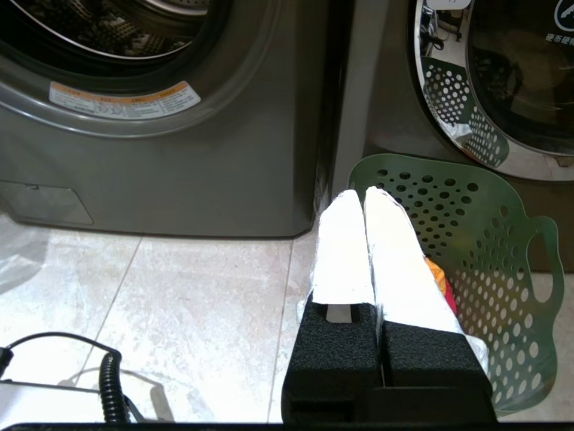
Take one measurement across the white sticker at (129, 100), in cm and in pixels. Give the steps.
Actual size: about 24.7 cm
Edges: (50, 101), (200, 100)
Size in pixels = sqrt((200 - 50)^2 + (101 - 100)^2) = 150 px
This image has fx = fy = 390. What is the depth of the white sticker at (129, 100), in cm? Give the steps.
Distance = focal length * actual size / size in pixels = 390 * 24.7 / 150 = 64.2 cm
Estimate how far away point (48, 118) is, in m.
0.63
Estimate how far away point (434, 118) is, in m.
0.57
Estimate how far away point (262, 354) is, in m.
0.72
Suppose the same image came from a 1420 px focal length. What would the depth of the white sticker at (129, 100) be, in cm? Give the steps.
Distance = focal length * actual size / size in pixels = 1420 * 24.7 / 150 = 233.8 cm
